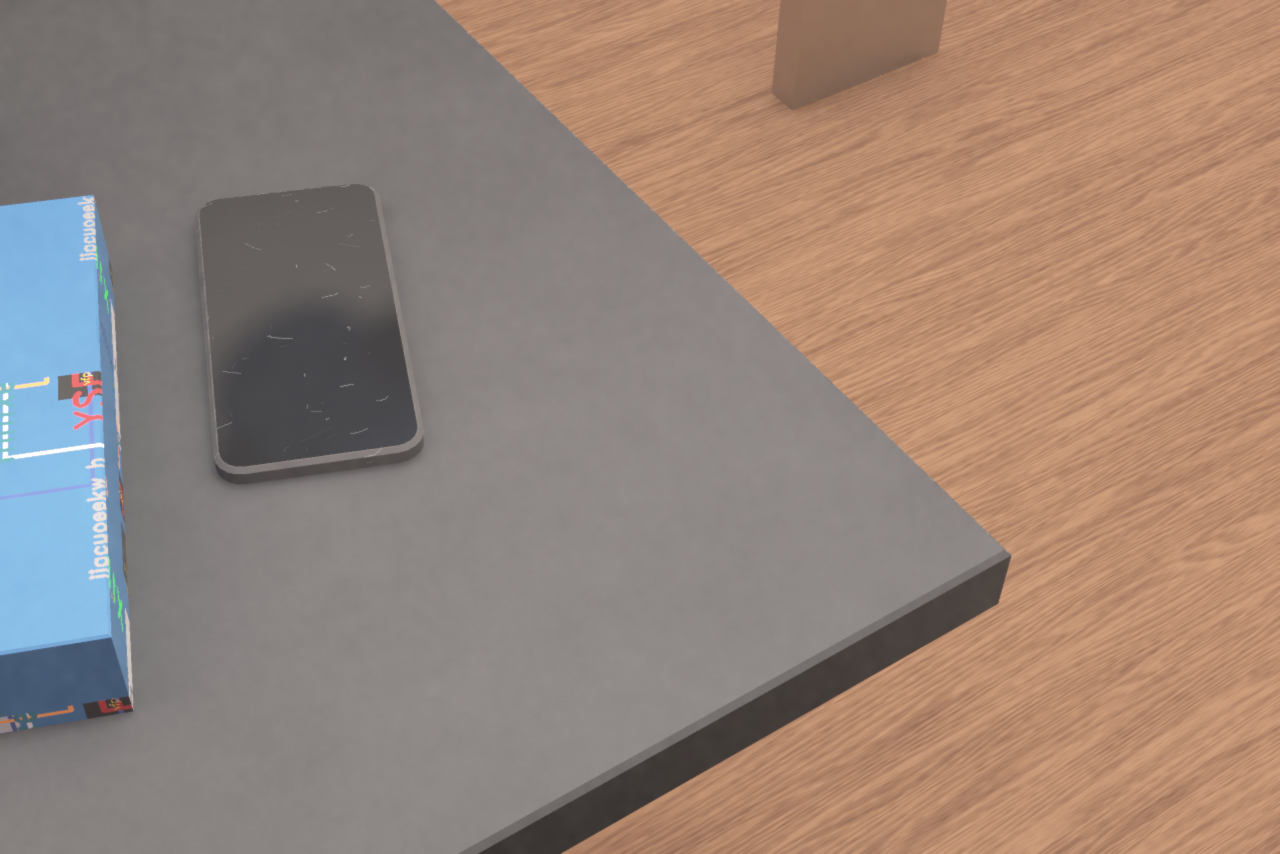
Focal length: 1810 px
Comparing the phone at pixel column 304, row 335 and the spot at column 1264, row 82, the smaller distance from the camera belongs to the phone at pixel column 304, row 335.
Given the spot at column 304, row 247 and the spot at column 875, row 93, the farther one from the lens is the spot at column 875, row 93.
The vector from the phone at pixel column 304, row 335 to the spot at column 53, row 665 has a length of 170 millimetres.
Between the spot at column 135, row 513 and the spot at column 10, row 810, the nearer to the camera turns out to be the spot at column 10, row 810.
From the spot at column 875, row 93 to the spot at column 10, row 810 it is 1691 millimetres.
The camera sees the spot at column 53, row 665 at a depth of 518 millimetres.
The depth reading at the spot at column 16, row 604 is 522 millimetres.
